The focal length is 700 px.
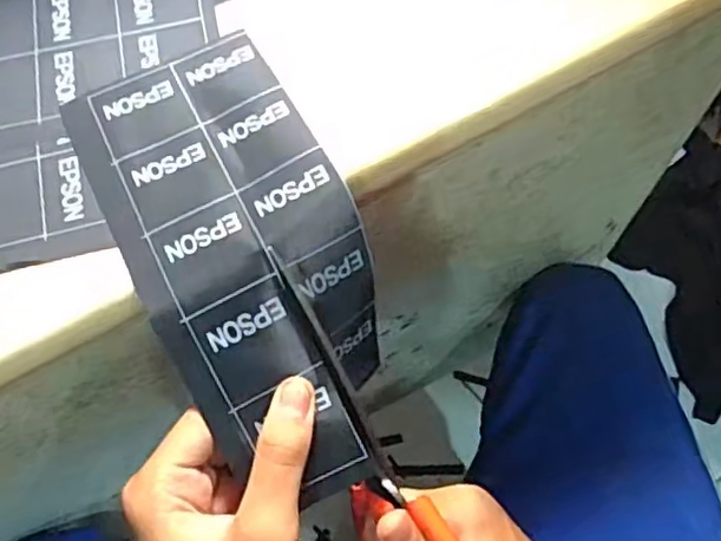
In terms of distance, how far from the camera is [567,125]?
1.421 feet

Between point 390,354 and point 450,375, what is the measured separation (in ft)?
1.19

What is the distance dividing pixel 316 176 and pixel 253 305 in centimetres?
5.8

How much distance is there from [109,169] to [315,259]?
0.323 ft

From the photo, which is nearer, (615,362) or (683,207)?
(615,362)

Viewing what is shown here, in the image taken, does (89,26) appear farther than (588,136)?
No

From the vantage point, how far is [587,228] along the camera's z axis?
643 mm

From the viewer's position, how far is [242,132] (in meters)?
0.30

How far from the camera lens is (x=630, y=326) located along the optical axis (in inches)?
24.34

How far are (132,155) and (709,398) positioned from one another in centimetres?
94.0

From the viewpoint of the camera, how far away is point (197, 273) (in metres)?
0.28

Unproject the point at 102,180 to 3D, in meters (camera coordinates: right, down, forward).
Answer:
(-0.110, -0.038, 0.294)

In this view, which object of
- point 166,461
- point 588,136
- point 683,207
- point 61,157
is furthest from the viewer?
point 683,207

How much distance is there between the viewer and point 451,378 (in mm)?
1012

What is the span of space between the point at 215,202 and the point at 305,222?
0.127 ft

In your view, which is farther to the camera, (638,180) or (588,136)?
(638,180)

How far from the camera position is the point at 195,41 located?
32.5 centimetres

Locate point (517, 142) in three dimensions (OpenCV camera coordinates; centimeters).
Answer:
(9.0, -7.4, 41.1)

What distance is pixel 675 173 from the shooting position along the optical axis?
105.8cm

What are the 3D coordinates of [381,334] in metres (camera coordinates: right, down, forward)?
(0.018, 0.055, 0.605)

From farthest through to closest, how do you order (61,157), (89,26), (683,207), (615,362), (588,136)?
(683,207)
(615,362)
(588,136)
(89,26)
(61,157)

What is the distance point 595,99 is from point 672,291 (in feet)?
2.29

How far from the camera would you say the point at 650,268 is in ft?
3.44
